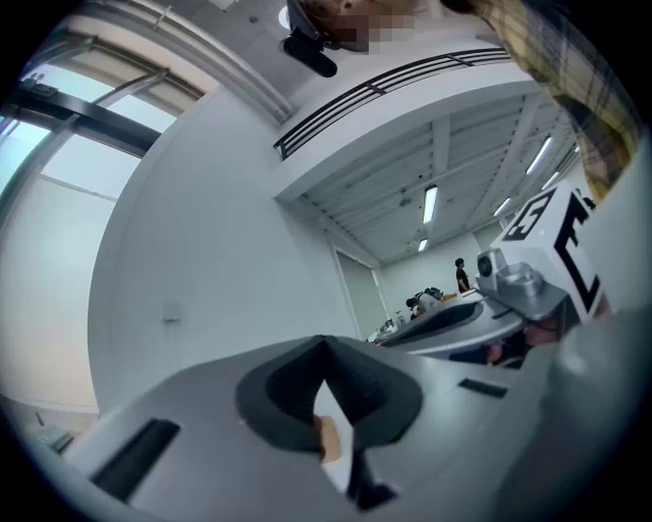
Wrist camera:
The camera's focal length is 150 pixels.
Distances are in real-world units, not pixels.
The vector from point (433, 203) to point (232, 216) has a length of 2.75 meters.
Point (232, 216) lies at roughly 1.01 meters from the camera.
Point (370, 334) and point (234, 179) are 3.16 meters apart.
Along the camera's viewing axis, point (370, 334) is 2.74 meters out.
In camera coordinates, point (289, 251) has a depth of 1.45 meters.
